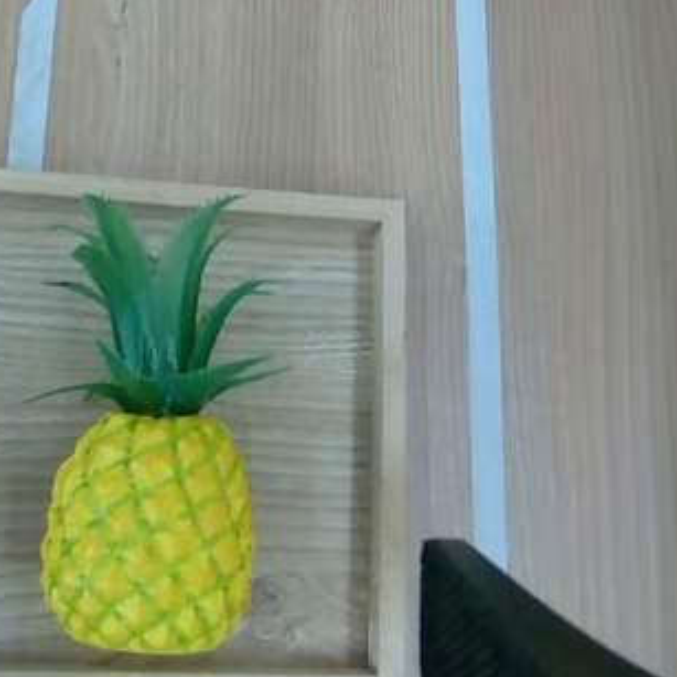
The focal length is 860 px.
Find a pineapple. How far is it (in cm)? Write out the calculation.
Position in the image: (146, 545)
Opposite edges: (146, 650), (170, 239)
Apparent size = √((170 - 146)² + (650 - 239)²) = 412 px
Real size ≈ 11.3 cm
Distance from the camera = focal length · real size / apparent size = 860 · 11.3 / 412 = 23.6 cm
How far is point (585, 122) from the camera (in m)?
0.336
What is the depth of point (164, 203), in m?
0.281
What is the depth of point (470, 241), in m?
0.320
